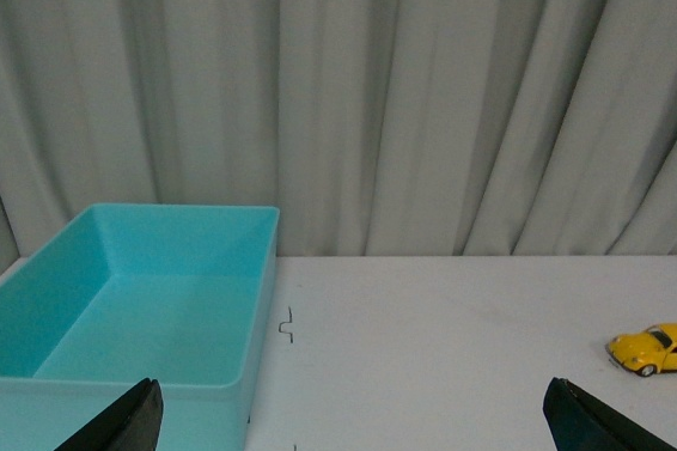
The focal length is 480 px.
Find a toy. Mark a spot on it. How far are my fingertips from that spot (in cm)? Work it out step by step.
Where the fingertips would meet: pixel (345, 382), depth: about 10.2 cm
Toy: pixel (651, 348), depth: about 46.4 cm
Ahead = object depth - fingertip depth = 46.4 - 10.2 = 36.2 cm
Right of the fingertips: about 33.3 cm
Down from the fingertips: about 4.4 cm
Distance = sqrt(ahead^2 + right^2 + down^2) = sqrt(36.2^2 + 33.3^2 + 4.4^2) = 49.4 cm
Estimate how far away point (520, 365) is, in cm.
49.6
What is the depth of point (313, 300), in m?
0.59
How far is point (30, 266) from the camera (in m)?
0.46
